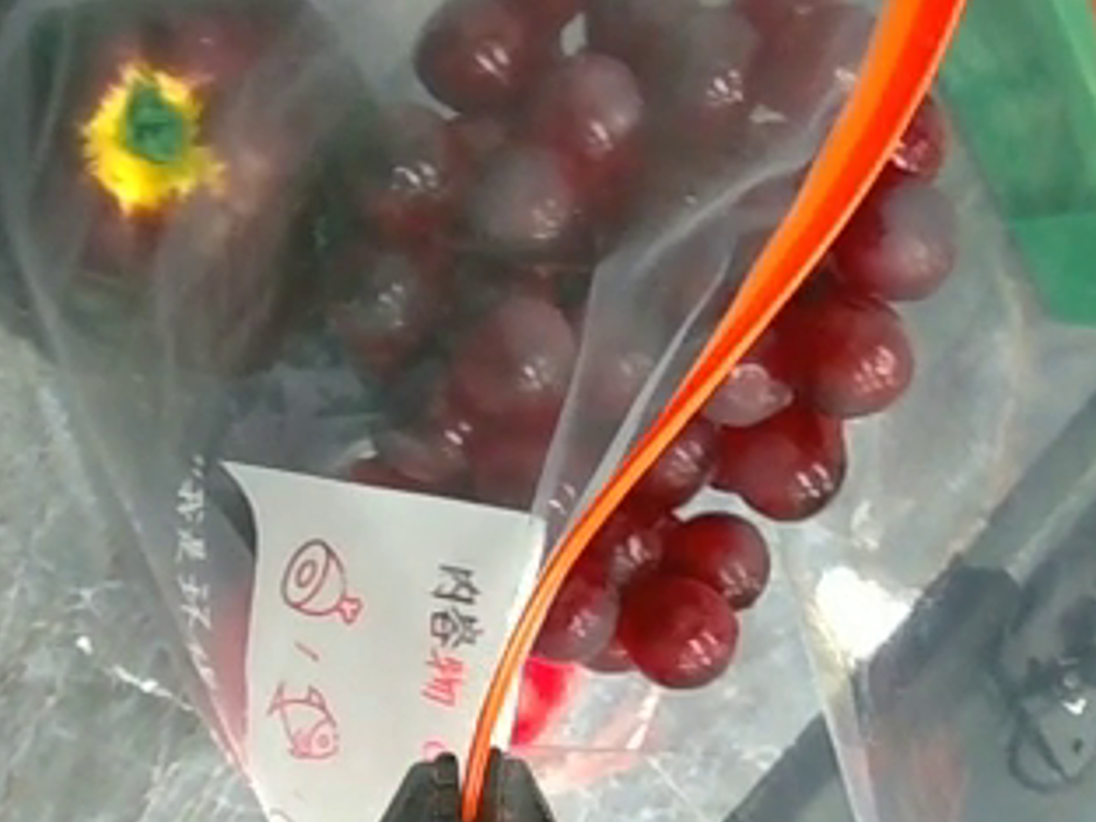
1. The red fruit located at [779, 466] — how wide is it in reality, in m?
approximately 0.020 meters
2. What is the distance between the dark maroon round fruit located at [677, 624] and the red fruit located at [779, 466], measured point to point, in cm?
approximately 2.9 centimeters
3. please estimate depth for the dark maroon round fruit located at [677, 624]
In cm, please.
approximately 21.8 centimeters
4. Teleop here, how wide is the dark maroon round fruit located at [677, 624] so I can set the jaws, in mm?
approximately 18 millimeters
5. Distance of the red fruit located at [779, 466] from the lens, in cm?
approximately 21.6 centimeters
